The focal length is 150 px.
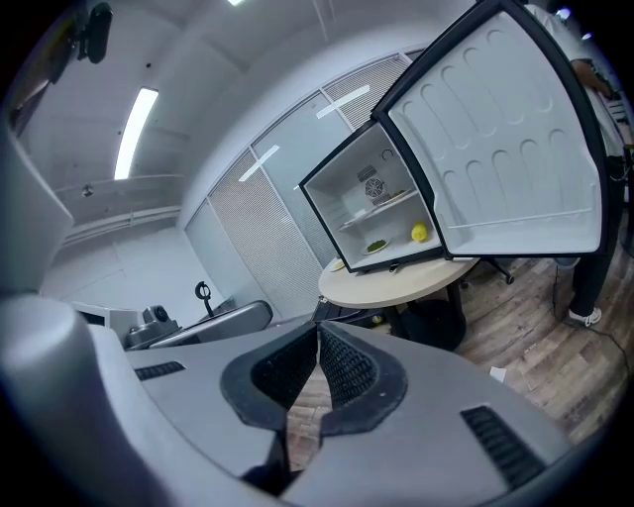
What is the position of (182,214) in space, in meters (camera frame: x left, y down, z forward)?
(2.679, -0.723, 2.325)

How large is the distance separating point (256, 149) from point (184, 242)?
2.311 metres

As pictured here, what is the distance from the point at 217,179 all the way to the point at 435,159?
2.549 meters

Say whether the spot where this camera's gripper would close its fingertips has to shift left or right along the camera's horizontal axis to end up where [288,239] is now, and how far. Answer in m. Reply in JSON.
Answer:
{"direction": "left", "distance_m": 0.353}

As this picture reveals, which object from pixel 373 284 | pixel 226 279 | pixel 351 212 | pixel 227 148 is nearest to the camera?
pixel 373 284

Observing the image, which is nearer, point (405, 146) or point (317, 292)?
point (405, 146)

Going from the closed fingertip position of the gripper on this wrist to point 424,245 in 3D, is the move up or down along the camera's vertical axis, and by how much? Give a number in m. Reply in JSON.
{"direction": "up", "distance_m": 0.072}

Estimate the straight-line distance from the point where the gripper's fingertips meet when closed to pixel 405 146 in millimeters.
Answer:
416

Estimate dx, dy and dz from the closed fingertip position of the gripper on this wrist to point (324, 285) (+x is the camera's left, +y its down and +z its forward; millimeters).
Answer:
(-40, 129, 662)

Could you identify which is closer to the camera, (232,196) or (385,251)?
(385,251)

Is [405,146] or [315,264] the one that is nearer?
[405,146]

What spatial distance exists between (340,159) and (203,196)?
2560 mm

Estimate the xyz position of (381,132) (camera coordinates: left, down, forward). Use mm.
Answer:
(-202, -377, 380)

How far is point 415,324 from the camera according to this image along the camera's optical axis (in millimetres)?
967

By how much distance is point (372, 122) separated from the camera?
33.6 centimetres

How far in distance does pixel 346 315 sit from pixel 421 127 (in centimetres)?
135.4

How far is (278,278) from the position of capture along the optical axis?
2.031m

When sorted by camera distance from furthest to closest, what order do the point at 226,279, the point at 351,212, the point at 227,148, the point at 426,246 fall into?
the point at 226,279 > the point at 227,148 > the point at 351,212 > the point at 426,246

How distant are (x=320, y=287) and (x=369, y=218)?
43.0 cm

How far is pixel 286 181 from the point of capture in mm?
1623

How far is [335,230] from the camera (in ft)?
2.078

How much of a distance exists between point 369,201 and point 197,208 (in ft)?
9.245

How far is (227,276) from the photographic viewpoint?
2.371 meters

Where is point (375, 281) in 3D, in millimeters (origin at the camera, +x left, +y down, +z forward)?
(-214, 115, 528)

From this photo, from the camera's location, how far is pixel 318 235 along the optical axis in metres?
1.697

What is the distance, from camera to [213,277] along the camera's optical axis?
2514 millimetres

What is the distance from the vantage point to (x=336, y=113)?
4.098 feet
